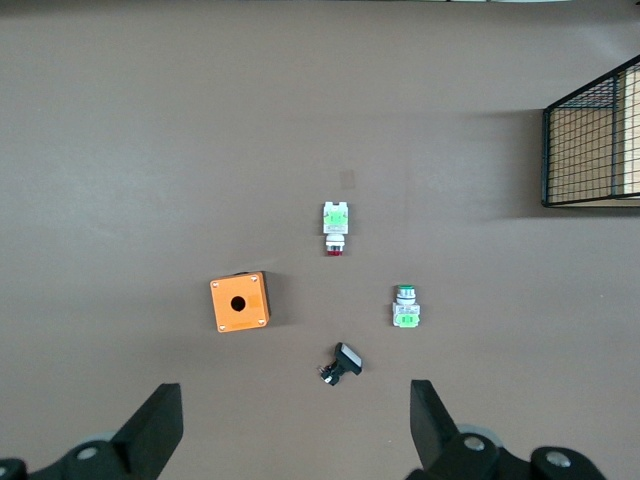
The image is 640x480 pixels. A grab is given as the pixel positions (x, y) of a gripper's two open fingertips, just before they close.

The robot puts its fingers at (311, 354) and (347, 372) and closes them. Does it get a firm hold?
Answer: No

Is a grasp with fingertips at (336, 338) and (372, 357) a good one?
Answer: No

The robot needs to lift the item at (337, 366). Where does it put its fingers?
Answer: [[327, 388], [353, 342]]

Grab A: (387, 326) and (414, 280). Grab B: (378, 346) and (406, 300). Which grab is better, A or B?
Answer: A

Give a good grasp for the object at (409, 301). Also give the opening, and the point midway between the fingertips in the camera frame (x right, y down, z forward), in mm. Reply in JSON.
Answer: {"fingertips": [[386, 304], [421, 304]], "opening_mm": 57, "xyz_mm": [129, 96, 619]}

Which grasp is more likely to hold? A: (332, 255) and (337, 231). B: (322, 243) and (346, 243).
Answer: B

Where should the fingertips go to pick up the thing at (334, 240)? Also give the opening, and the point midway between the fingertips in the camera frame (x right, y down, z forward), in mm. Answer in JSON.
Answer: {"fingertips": [[318, 229], [352, 229]], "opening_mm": 54, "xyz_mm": [20, -24, 615]}

